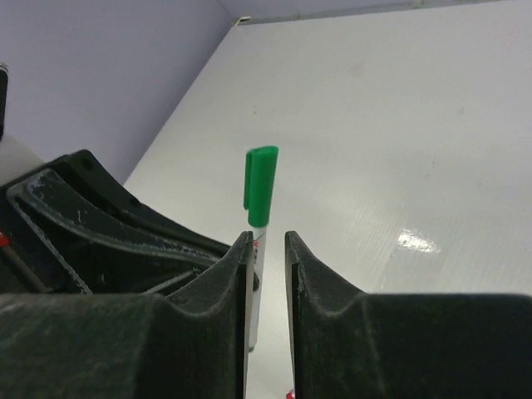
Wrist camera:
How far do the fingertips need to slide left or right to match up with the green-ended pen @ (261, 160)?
0.3 cm left

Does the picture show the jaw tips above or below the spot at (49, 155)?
below

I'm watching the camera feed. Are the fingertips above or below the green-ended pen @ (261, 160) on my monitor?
below

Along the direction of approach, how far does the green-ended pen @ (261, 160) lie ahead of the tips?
2.6 cm

